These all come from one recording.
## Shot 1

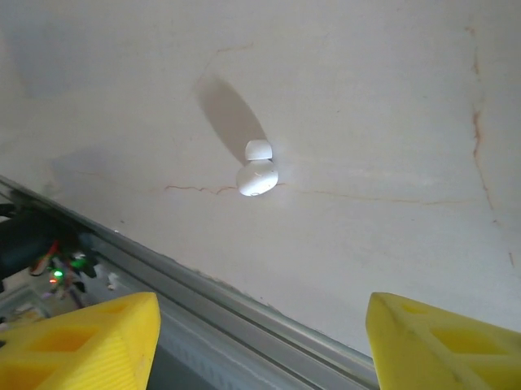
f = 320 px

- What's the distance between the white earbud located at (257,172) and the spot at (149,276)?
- approximately 0.194 metres
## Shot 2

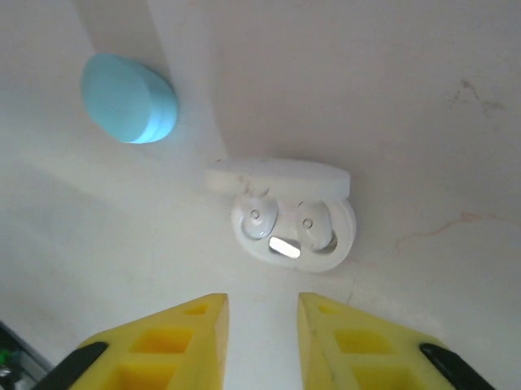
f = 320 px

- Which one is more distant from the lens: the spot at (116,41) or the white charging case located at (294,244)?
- the spot at (116,41)
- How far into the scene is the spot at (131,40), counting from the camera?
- approximately 0.194 metres
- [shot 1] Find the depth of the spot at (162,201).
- approximately 0.219 metres
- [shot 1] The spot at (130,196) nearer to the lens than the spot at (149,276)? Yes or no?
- yes
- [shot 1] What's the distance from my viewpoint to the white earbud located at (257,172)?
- approximately 0.140 metres
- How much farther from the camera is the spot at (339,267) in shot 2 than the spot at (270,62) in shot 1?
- 0.028 metres
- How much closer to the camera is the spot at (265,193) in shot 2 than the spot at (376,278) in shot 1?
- 0.030 metres
